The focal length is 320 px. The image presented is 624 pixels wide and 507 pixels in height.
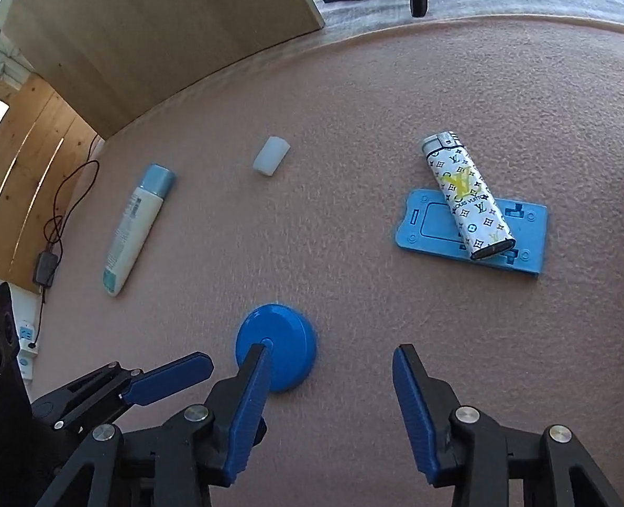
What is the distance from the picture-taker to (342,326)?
170 millimetres

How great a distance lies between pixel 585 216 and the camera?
12.0 centimetres

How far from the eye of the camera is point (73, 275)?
0.420m

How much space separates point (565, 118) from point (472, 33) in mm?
115

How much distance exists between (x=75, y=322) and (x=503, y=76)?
1.809 feet

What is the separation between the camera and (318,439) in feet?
0.501

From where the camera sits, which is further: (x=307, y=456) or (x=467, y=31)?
(x=467, y=31)

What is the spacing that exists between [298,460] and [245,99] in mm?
322

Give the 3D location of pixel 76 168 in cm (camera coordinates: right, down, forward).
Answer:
(-55.6, -20.6, 59.6)

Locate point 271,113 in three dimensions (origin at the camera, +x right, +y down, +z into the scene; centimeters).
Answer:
(-3.8, -12.6, 27.3)

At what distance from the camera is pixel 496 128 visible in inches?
6.35

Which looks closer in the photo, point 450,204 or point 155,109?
point 450,204

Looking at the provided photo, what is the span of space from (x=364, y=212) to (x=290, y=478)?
0.531ft

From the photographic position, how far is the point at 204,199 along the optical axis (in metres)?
0.275

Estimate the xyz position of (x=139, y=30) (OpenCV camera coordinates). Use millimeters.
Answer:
(-250, -318, 330)

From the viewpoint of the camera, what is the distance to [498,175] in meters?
0.153

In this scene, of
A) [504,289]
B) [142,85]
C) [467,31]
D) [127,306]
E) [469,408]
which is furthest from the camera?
[142,85]

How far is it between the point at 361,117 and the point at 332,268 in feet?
0.371

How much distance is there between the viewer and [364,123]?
0.212 m

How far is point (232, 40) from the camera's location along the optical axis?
336 millimetres

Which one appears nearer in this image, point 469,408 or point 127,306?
point 469,408

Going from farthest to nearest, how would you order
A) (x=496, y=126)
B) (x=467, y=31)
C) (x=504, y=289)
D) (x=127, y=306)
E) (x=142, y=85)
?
(x=142, y=85) > (x=127, y=306) > (x=467, y=31) > (x=496, y=126) > (x=504, y=289)

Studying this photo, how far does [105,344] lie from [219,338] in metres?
0.193
